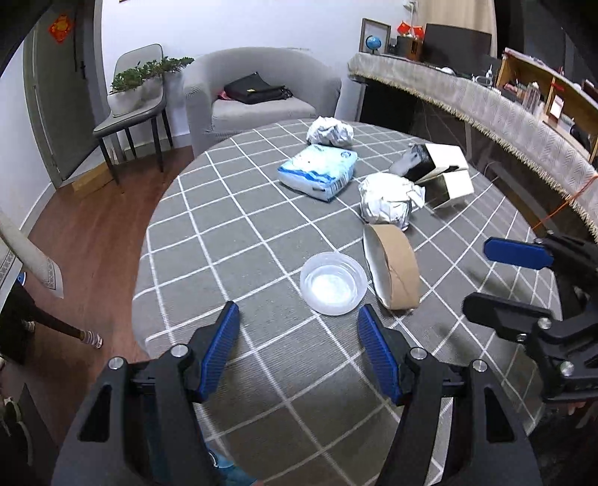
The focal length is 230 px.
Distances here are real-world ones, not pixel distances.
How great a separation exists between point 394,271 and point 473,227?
6.29 inches

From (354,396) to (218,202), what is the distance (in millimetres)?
177

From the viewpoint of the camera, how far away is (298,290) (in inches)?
5.45

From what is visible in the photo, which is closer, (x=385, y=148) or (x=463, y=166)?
(x=463, y=166)

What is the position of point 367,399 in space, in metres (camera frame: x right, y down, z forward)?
(0.036, 0.079, 0.096)

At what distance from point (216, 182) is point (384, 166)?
19.3 centimetres

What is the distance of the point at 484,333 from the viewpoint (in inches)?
4.63

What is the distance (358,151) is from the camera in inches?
10.91

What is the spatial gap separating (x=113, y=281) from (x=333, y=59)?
1823 millimetres

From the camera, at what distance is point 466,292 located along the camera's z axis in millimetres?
142

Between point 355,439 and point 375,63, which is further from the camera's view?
point 375,63

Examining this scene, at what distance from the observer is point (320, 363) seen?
0.359ft

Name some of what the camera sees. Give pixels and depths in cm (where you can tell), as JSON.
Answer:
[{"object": "blue tissue pack", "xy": [317, 172], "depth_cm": 19.6}, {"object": "clear plastic lid", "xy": [334, 283]}, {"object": "open white box", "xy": [445, 178], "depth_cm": 17.3}, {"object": "grey checked cloth", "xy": [232, 232], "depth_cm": 16.7}, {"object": "grey armchair", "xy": [265, 114], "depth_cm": 87.8}, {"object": "chair", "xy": [130, 116], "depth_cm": 78.0}]

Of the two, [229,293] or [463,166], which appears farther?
[463,166]

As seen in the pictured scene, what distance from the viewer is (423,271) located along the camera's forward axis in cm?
15.4

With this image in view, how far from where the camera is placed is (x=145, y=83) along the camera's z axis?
0.819 meters

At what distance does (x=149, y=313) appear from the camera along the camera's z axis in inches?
4.59

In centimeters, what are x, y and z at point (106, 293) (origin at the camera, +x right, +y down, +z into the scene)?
(-73.0, 17.5, 63.9)
